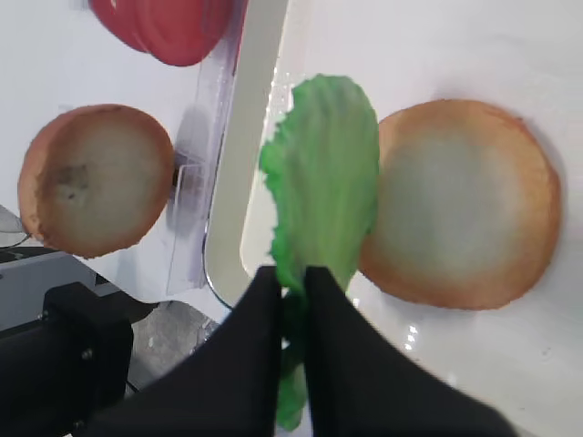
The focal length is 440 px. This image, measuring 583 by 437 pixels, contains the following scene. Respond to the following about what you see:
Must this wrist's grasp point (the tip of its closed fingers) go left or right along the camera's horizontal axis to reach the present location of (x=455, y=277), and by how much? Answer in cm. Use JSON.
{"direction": "right", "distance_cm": 7.2}

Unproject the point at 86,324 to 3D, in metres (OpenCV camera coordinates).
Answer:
(-0.173, 0.100, 0.375)

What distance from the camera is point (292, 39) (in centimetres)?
25.3

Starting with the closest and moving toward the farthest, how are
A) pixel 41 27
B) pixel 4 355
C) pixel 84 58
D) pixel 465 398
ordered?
pixel 465 398 → pixel 4 355 → pixel 84 58 → pixel 41 27

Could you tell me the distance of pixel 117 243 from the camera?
11.02 inches

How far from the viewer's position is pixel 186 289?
0.983ft

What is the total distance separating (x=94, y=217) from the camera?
26.1 cm

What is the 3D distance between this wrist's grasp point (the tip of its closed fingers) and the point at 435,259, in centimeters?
10.4

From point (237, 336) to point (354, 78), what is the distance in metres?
0.18

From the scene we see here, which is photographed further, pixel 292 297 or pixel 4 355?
pixel 4 355

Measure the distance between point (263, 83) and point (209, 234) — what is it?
9.6 centimetres

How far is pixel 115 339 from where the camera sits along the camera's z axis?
0.38 meters

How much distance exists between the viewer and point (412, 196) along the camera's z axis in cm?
20.6

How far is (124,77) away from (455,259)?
0.27 m

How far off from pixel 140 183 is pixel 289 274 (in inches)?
7.85

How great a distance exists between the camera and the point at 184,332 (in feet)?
5.43

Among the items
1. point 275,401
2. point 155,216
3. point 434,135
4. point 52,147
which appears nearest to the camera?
point 275,401

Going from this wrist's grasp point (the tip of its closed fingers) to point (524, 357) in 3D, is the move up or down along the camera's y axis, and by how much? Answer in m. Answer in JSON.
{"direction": "down", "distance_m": 0.044}

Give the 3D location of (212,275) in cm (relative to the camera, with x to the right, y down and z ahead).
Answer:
(-5.0, 4.4, 27.5)

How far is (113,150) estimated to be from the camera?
26.0 centimetres

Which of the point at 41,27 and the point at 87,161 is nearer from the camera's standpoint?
the point at 87,161

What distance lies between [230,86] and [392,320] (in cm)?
16.2

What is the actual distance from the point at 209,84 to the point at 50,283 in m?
0.73

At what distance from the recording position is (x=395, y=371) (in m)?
0.07

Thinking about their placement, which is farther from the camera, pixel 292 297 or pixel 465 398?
pixel 292 297

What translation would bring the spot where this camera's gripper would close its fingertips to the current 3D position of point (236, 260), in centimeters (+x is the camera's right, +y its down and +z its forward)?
(-3.7, 1.1, 16.5)

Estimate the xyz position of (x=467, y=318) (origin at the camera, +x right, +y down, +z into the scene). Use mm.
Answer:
(83, 54, 214)
